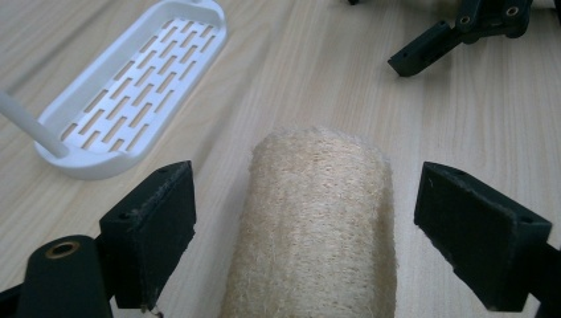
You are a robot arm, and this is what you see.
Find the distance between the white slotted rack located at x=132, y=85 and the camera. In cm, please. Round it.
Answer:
21 cm
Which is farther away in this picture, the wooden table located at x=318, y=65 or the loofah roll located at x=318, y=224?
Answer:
The wooden table
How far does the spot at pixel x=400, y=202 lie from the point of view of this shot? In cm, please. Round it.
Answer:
16 cm
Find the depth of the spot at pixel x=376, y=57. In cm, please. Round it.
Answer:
23 cm
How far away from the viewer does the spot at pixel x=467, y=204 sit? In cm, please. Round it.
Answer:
7 cm
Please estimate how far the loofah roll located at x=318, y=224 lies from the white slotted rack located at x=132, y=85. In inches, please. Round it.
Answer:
7 in
